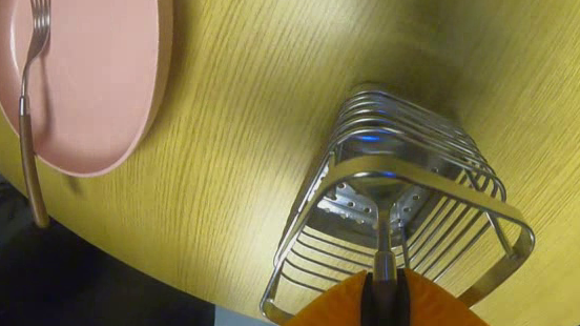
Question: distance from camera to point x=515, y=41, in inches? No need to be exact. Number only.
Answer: 5

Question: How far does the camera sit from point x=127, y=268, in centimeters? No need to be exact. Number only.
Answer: 35

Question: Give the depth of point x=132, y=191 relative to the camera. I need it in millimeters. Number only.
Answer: 256

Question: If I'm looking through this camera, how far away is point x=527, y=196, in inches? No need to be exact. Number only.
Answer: 7

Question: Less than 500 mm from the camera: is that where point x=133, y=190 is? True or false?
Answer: True

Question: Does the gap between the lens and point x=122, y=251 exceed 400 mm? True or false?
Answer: False

